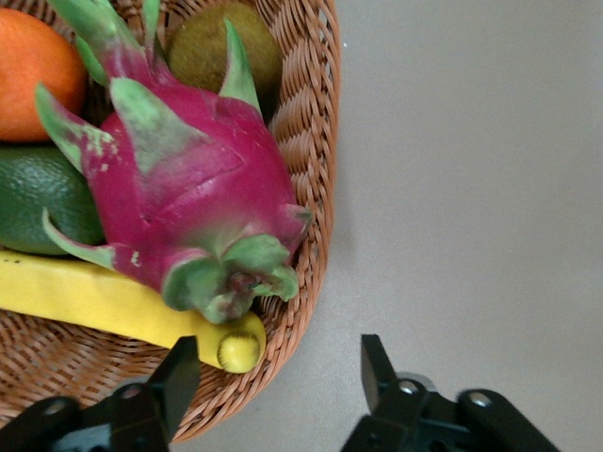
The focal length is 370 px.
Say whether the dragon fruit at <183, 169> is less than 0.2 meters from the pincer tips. Yes
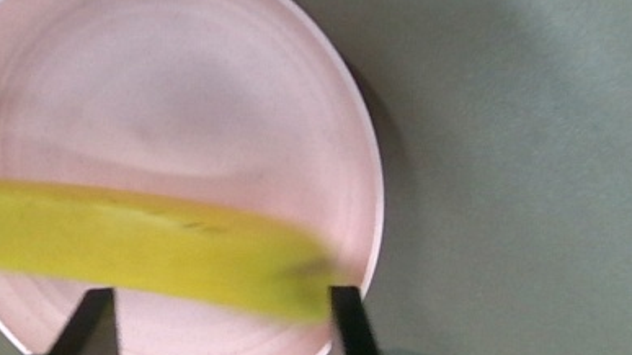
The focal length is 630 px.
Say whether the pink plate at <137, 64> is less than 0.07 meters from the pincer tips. No
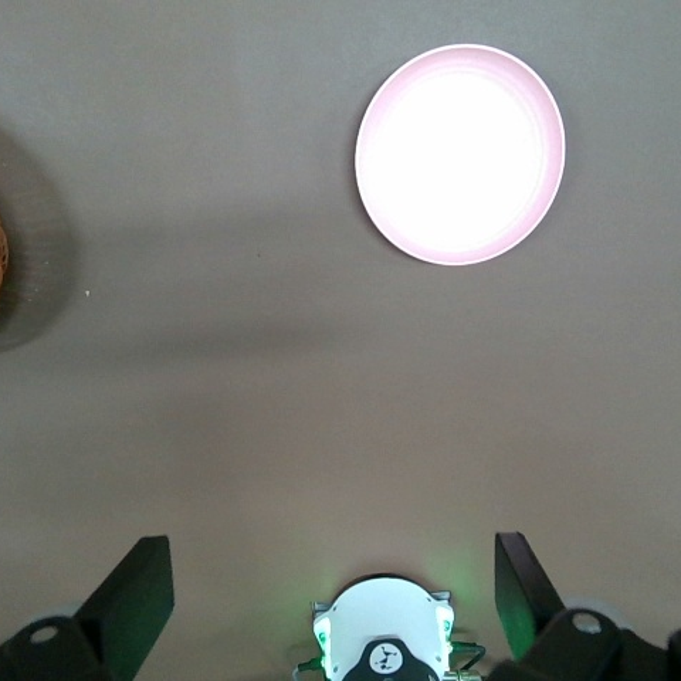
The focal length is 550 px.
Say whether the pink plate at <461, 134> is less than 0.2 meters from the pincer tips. No
